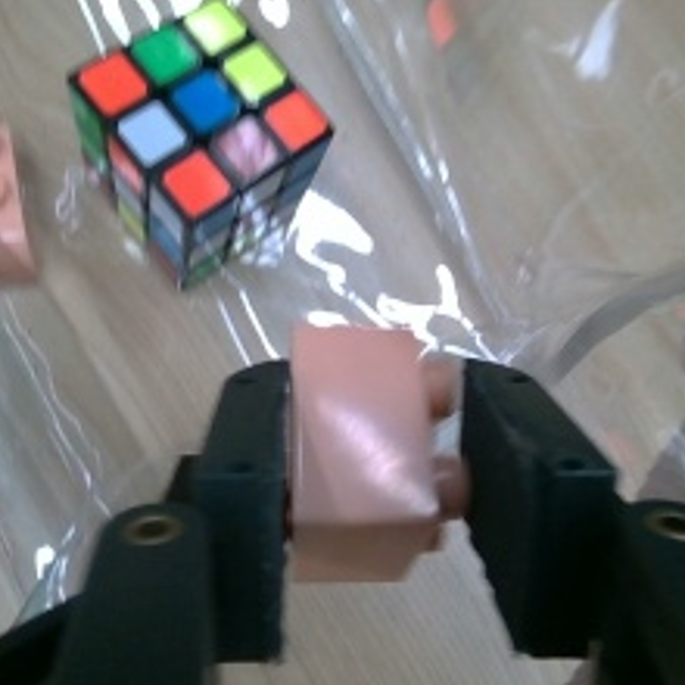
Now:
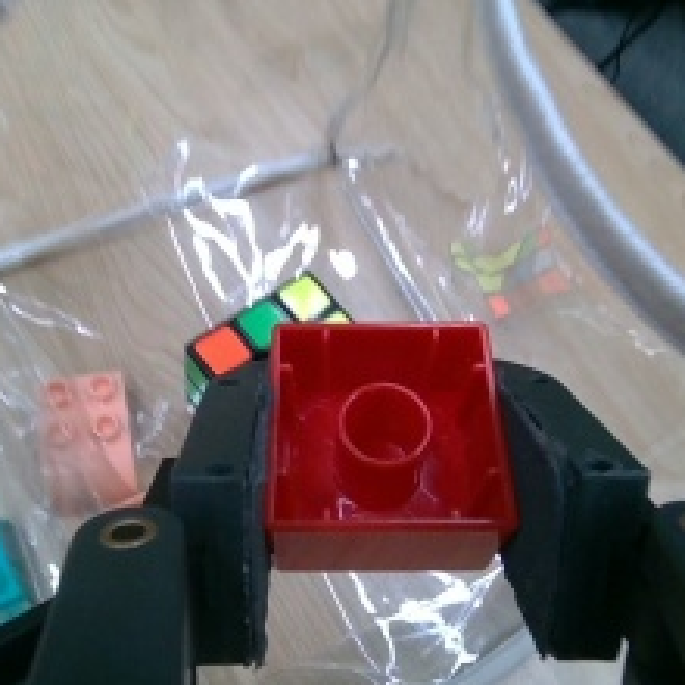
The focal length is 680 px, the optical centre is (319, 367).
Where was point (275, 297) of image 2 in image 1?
[180, 22]
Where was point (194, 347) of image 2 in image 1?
[81, 78]
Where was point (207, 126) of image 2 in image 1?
out of view
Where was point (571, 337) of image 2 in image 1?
[533, 111]
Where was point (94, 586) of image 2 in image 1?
on the gripper
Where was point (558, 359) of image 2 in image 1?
[517, 135]
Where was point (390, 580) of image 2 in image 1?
hidden
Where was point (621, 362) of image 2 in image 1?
[585, 142]
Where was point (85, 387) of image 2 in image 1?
out of view
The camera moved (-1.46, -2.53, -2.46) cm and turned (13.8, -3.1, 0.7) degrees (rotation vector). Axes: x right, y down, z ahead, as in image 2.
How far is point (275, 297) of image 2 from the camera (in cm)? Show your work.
Same point in image 1: (180, 22)
Lens distortion: small
Without the rotation = (180, 22) rotated by (-13.8, 3.1, -0.7) degrees = (225, 212)
Parallax in y = 212 − 297 = -85 px
Pixels from centre = 212 − 367 = -155 px
Depth = (focal length × move down − pixels from centre × move ahead) ÷ parallax = (680 × (-2.53) − (-155) × (-2.46)) ÷ (-85) = (-1720.4 − 381.3) ÷ (-85) = -2101.7 ÷ (-85) = 24.7 cm
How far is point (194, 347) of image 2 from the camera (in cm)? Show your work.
Same point in image 1: (81, 78)
Lens distortion: small
Without the rotation = (81, 78) rotated by (-13.8, 3.1, -0.7) degrees = (134, 262)
Parallax in y = 262 − 347 = -85 px
Pixels from centre = 262 − 367 = -105 px
Depth = (focal length × move down − pixels from centre × move ahead) ÷ parallax = (680 × (-2.53) − (-105) × (-2.46)) ÷ (-85) = (-1720.4 − 258.3) ÷ (-85) = -1978.7 ÷ (-85) = 23.3 cm
